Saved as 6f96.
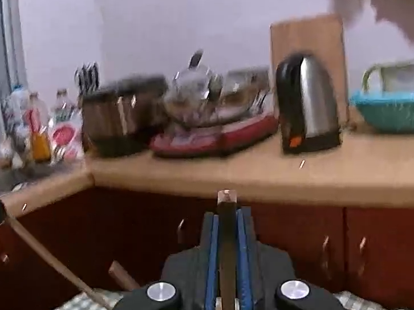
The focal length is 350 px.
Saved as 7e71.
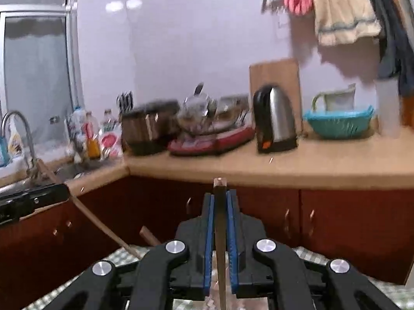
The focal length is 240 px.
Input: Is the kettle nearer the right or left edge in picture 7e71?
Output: Right
